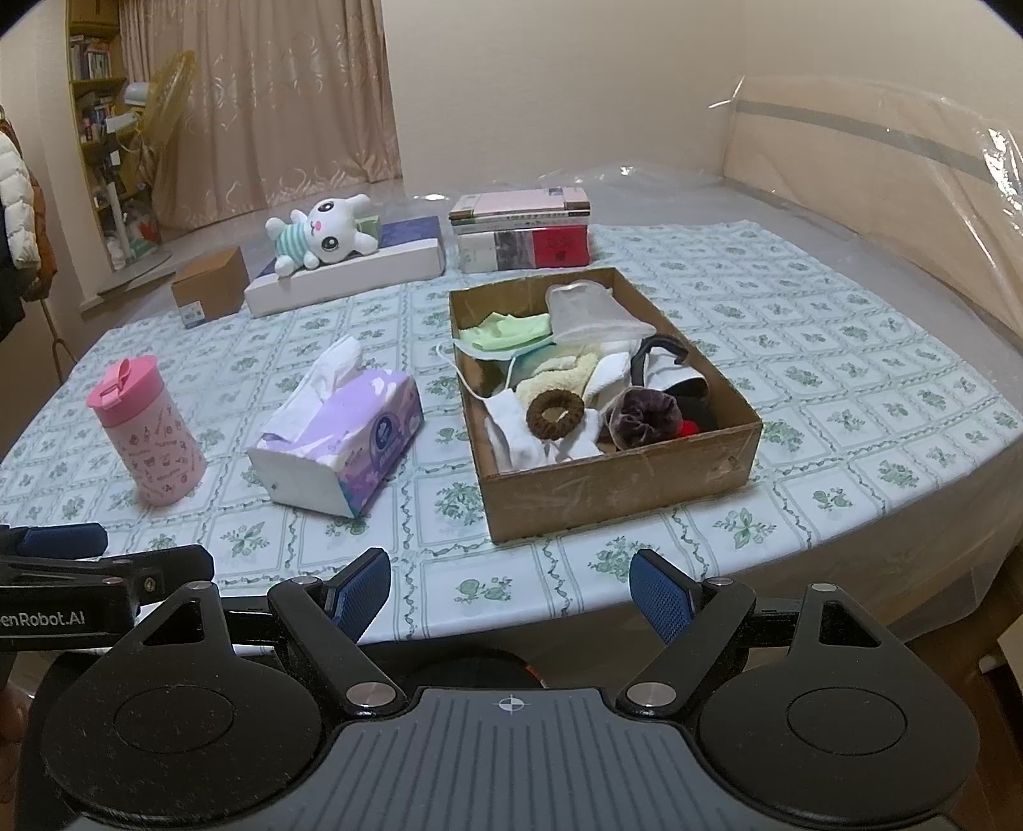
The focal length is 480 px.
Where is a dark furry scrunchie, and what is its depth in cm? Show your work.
Location: (555, 399)
Endpoints: (526, 414), (583, 414)
Span in pixels = 583 - 526 = 57 px
True span ≈ 4.4 cm
Distance from the camera = focal length · true span / span in pixels = 480 · 4.4 / 57 = 37.1 cm
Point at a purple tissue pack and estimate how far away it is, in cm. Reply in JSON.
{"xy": [357, 436], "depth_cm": 36.0}
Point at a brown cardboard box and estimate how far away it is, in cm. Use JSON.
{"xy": [570, 495], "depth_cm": 32.8}
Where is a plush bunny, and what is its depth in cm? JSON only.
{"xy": [325, 238], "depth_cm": 71.1}
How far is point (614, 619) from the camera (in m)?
0.302
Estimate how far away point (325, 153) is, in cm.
189.0
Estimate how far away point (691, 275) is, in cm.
71.8
